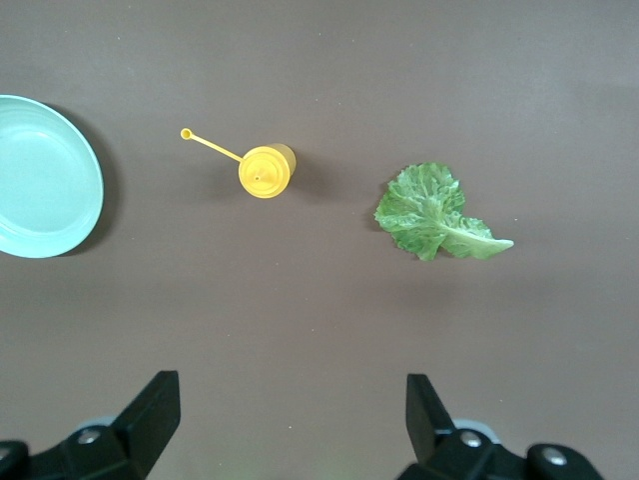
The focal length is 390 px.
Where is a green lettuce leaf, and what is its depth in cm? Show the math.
Pixel: (435, 214)
Endpoints: (396, 177), (466, 257)
Size in the image = √((466 − 396)² + (257 − 177)²) = 106 px
Physical size ≈ 14.1 cm
Depth = focal length × physical size / size in the image = 390 × 14.1 / 106 = 51.9 cm
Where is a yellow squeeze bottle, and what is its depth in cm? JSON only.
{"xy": [263, 169], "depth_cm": 34.5}
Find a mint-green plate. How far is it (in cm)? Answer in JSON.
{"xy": [39, 178], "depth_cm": 48.9}
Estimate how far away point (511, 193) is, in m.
0.504
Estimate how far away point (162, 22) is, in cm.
44.9
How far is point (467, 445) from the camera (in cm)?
10.1
